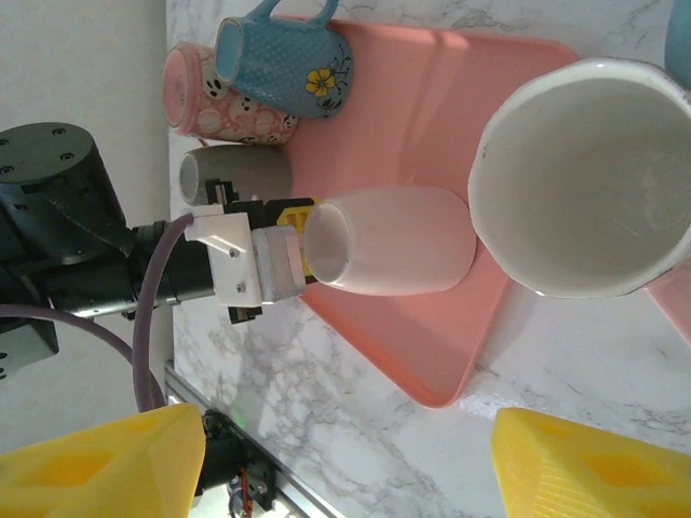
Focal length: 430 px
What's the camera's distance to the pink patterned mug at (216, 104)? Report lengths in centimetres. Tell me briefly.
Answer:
In this image, the depth of the pink patterned mug at (216, 104) is roughly 39.1 centimetres.
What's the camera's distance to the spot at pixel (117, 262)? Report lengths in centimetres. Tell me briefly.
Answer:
In this image, the depth of the spot at pixel (117, 262) is roughly 26.7 centimetres.
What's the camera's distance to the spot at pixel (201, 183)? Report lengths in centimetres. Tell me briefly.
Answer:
In this image, the depth of the spot at pixel (201, 183) is roughly 41.6 centimetres.
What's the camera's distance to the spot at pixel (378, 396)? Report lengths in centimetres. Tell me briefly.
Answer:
In this image, the depth of the spot at pixel (378, 396) is roughly 39.3 centimetres.
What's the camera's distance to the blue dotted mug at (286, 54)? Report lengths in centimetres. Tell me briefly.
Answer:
In this image, the depth of the blue dotted mug at (286, 54) is roughly 34.4 centimetres.
